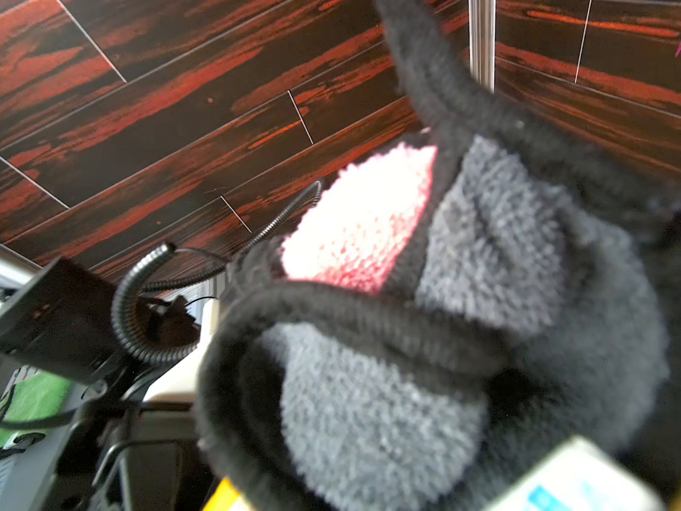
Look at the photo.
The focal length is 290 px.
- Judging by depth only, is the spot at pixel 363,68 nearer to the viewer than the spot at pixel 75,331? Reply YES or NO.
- NO
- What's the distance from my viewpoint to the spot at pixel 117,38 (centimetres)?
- 45.2cm
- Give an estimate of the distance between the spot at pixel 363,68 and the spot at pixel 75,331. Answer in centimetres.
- 59.1cm
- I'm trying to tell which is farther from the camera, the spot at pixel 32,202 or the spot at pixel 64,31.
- The spot at pixel 32,202
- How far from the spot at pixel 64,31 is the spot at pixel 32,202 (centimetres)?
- 28.4cm
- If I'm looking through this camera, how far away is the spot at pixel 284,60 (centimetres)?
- 52.7cm
